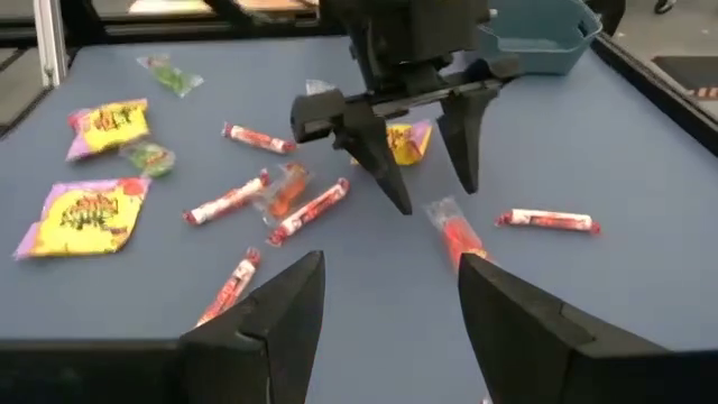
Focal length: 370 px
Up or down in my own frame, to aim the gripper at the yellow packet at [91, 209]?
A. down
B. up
A.
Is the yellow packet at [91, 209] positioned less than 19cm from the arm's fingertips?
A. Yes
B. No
B.
